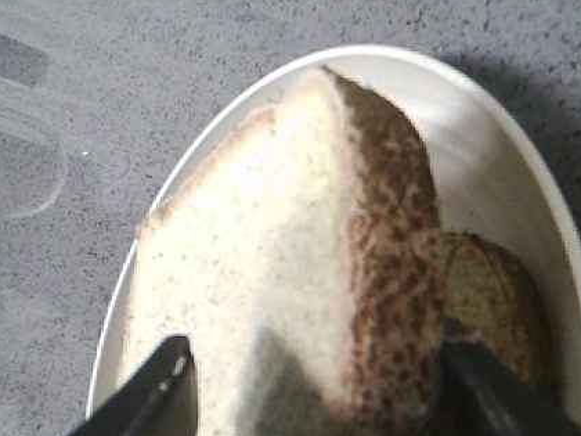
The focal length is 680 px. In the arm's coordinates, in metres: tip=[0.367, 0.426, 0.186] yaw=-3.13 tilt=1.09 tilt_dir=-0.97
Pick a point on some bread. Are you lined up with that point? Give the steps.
Bread: pixel (293, 256)
Spot straight below the gripper: (320, 378)
Gap right in the image ≈ 0.010 m (measured in the arm's xy plane; from this camera angle, the point appears left of the landing spot)
Gap up in the image ≈ 0.016 m
Image right, in the arm's axes = (cos(yaw), sin(yaw)) = (cos(-3.13), sin(-3.13)) = (-1.000, -0.012)
Image up, in the arm's axes = (-sin(yaw), cos(yaw)) = (0.012, -1.000)
Move = gap right × image right + gap up × image up = 0.010 × (-1.000, -0.012) + 0.016 × (0.012, -1.000) = (-0.010, -0.016) m
Goal = tip + move = (0.367, 0.426) + (-0.010, -0.016) = (0.357, 0.410) m
Length of the move = √((-0.010)² + (-0.016)²) = 0.019 m
Lined up (within 0.02 m)? 0.019 < 0.02, so yes
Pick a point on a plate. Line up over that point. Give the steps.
Plate: pixel (495, 187)
Spot straight below the gripper: (320, 378)
Gap right in the image ≈ 0.009 m
Gap up in the image ≈ 0.051 m
Image right, in the arm's axes = (cos(yaw), sin(yaw)) = (cos(-3.13), sin(-3.13)) = (-1.000, -0.012)
Image up, in the arm's axes = (-sin(yaw), cos(yaw)) = (0.012, -1.000)
Move = gap right × image right + gap up × image up = 0.009 × (-1.000, -0.012) + 0.051 × (0.012, -1.000) = (-0.008, -0.051) m
Goal = tip + move = (0.367, 0.426) + (-0.008, -0.051) = (0.359, 0.375) m
Length of the move = √((-0.008)² + (-0.051)²) = 0.052 m
Lined up before moving (within 0.02 m)? 0.052 ≥ 0.02, so no
